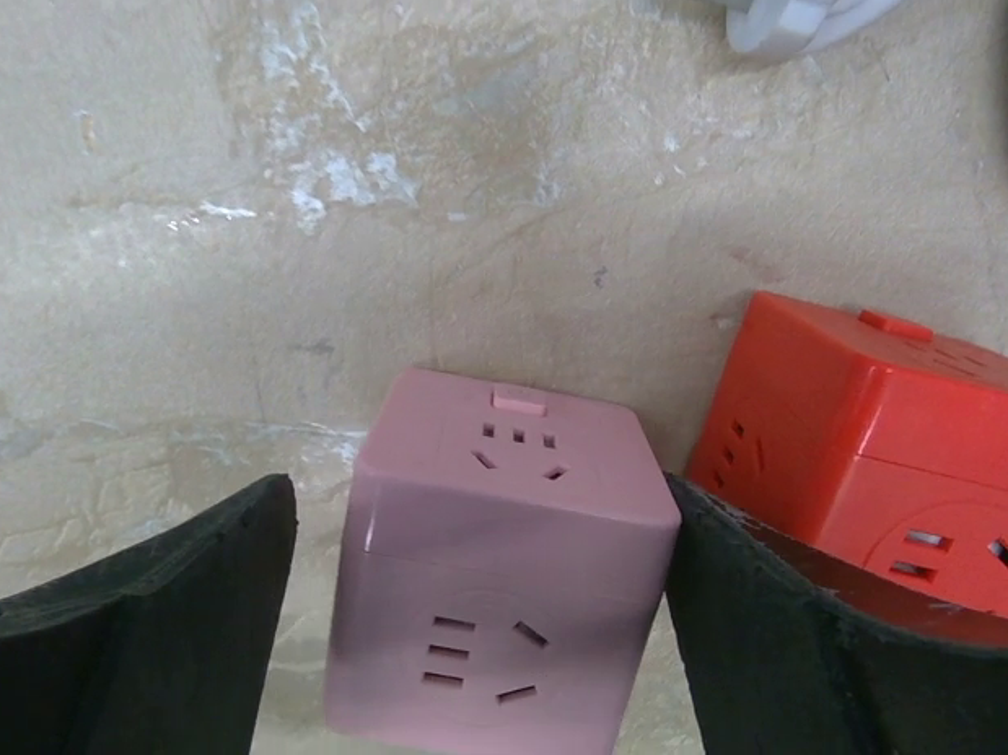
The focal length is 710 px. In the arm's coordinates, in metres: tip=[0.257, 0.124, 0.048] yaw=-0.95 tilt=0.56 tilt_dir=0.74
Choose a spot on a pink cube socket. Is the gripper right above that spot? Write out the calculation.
Pink cube socket: pixel (512, 534)
Where the gripper would land: (474, 498)
Error right in the picture: about 0.009 m
Error up in the picture: about 0.006 m, ignoring height (the point only appears below the landing spot because of the viewpoint)
Picture right, in the arm's axes = (cos(yaw), sin(yaw)) = (cos(-0.95), sin(-0.95)) = (0.582, -0.813)
Picture up, in the arm's axes = (-sin(yaw), cos(yaw)) = (0.813, 0.582)
Move = error right * picture right + error up * picture up = 0.009 * (0.582, -0.813) + 0.006 * (0.813, 0.582) = (0.010, -0.004) m
Goal = tip + move = (0.257, 0.124) + (0.010, -0.004) = (0.267, 0.120) m
Length of the move = sqrt(0.010^2 + (-0.004)^2) = 0.011 m
Lined up (within 0.02 m)? 0.011 < 0.02, so yes
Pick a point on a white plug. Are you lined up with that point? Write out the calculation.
White plug: pixel (793, 10)
Where the gripper would land: (474, 498)
Error right in the picture: about 0.056 m
Error up in the picture: about 0.093 m
Picture right, in the arm's axes = (cos(yaw), sin(yaw)) = (cos(-0.95), sin(-0.95)) = (0.582, -0.813)
Picture up, in the arm's axes = (-sin(yaw), cos(yaw)) = (0.813, 0.582)
Move = error right * picture right + error up * picture up = 0.056 * (0.582, -0.813) + 0.093 * (0.813, 0.582) = (0.108, 0.009) m
Goal = tip + move = (0.257, 0.124) + (0.108, 0.009) = (0.365, 0.133) m
Length of the move = sqrt(0.108^2 + 0.009^2) = 0.108 m
Lined up (within 0.02 m)? 0.108 >= 0.02, so no
